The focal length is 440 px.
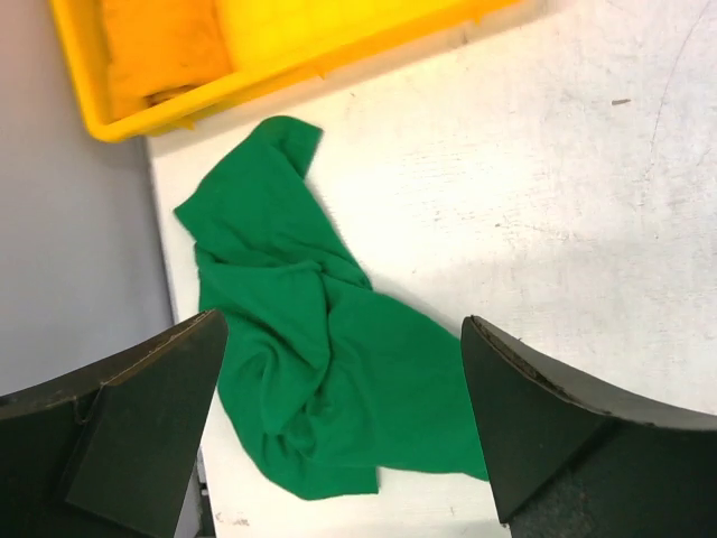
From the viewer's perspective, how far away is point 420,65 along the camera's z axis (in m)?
0.349

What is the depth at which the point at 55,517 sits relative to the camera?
0.071m

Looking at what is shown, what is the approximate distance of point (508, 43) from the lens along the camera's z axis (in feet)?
1.096

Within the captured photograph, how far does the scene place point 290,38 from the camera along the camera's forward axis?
36.5 centimetres

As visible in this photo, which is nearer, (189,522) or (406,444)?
(406,444)

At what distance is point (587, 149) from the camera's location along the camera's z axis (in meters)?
0.328

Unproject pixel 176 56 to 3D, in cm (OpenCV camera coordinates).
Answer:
(-14.4, -17.5, 35.1)

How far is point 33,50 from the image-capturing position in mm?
351

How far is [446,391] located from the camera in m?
0.357

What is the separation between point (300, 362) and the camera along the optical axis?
37.2cm

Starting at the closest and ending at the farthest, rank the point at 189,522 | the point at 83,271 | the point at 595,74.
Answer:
the point at 595,74 < the point at 83,271 < the point at 189,522

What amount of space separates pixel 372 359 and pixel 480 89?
0.757 ft

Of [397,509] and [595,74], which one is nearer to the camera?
[595,74]

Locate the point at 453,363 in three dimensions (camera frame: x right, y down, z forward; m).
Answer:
(0.078, 0.072, 0.355)

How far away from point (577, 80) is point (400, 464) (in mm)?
331

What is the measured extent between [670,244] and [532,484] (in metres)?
0.310

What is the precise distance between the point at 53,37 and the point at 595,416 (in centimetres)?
47.7
